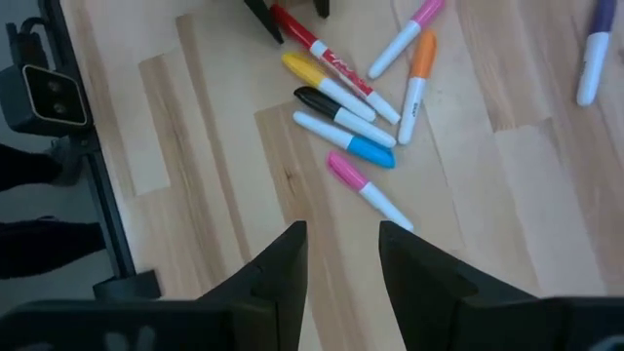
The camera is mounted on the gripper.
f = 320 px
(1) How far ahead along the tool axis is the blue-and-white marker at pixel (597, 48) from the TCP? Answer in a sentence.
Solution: The along-axis distance from the fingertips to the blue-and-white marker at pixel (597, 48) works out to 149 millimetres.
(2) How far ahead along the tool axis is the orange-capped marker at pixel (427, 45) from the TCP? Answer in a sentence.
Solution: The along-axis distance from the fingertips to the orange-capped marker at pixel (427, 45) works out to 164 millimetres.
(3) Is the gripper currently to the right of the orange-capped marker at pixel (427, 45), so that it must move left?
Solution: No
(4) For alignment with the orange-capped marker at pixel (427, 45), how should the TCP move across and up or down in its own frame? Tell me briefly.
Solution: You'd move 76 millimetres to the right and 66 millimetres up.
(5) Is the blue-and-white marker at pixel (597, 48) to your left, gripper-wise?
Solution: No
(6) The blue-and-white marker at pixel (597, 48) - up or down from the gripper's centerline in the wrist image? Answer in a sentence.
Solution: For the fingers to point right at the blue-and-white marker at pixel (597, 48), the wrist-cam view says move up.
